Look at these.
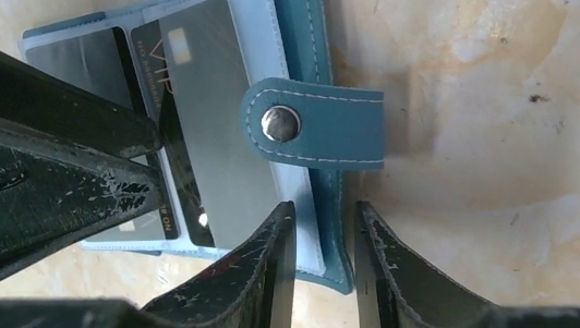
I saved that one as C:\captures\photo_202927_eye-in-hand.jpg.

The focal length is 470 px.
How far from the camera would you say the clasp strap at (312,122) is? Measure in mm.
127 millimetres.

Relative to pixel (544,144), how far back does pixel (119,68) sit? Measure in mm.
66 millimetres.

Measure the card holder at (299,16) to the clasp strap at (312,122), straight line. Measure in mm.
33 millimetres.

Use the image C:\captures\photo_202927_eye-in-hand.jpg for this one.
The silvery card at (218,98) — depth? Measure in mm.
158 millimetres.

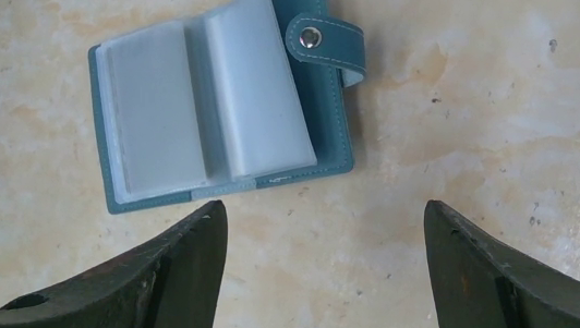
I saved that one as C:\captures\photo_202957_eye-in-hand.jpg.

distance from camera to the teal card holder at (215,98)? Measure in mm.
261 millimetres.

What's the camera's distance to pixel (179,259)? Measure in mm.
104 millimetres.

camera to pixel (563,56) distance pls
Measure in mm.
207 millimetres.

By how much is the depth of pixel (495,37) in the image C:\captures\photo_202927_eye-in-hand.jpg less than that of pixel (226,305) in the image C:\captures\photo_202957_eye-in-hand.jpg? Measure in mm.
155 millimetres.

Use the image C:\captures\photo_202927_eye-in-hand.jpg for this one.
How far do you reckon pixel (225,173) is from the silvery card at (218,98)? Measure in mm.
26 millimetres.

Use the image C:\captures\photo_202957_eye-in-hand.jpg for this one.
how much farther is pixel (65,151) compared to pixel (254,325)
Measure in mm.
47 millimetres.

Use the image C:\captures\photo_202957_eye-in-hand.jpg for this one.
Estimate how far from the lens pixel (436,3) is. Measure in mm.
228 millimetres.

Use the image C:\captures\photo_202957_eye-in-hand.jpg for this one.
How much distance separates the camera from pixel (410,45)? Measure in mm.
233 millimetres.

